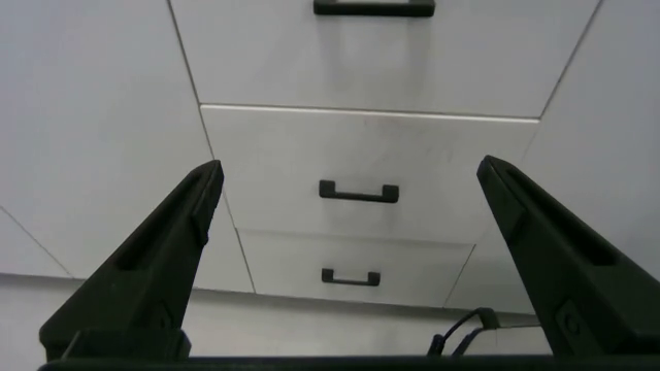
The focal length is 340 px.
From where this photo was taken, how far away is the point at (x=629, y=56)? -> 29.8 cm.
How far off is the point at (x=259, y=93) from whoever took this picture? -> 35.8 cm.
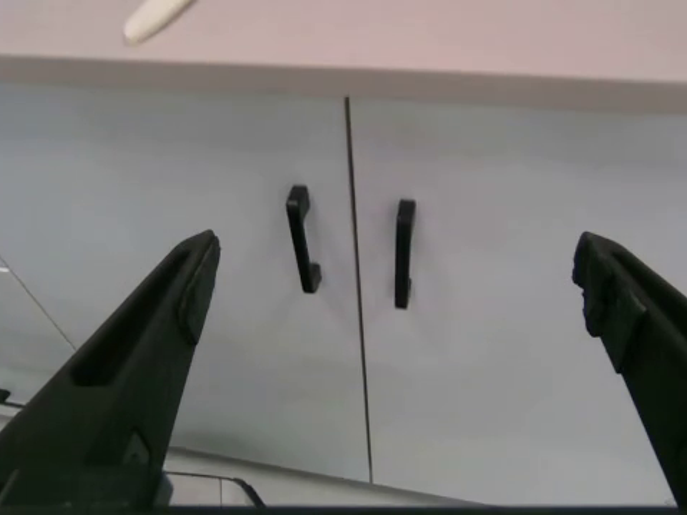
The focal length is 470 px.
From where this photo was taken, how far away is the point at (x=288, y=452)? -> 69.2 cm.
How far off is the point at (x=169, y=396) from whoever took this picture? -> 9.4 cm.
